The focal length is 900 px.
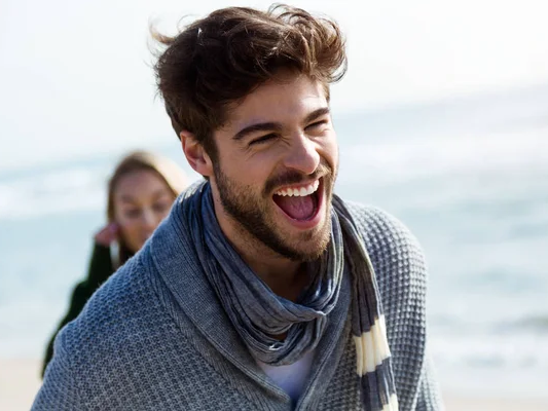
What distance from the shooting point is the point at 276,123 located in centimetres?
243

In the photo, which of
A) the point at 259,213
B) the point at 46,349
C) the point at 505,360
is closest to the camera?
the point at 259,213

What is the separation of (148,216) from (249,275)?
202 centimetres

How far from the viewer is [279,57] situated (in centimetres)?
248

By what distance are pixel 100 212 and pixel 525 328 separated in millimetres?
13375

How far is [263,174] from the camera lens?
2463 mm

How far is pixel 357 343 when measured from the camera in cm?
271

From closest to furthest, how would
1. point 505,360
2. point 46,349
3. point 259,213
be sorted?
1. point 259,213
2. point 46,349
3. point 505,360

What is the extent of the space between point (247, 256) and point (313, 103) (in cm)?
50

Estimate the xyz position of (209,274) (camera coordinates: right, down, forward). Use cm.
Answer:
(-19, 20, 258)

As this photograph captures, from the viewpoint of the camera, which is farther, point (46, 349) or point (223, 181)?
point (46, 349)

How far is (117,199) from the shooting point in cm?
466

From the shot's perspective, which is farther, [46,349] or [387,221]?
[46,349]

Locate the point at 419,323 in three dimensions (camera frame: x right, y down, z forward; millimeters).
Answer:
(462, 373, 2866)

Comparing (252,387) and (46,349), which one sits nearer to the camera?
(252,387)

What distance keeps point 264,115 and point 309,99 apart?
0.46ft

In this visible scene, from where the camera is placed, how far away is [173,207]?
2.79m

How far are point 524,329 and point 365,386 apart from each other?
16.8 feet

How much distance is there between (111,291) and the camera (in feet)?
8.51

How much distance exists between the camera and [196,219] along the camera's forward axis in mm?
2720

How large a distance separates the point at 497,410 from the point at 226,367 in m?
3.90

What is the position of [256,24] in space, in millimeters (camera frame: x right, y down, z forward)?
(-49, -512, 2546)

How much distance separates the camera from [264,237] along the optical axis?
2.57m
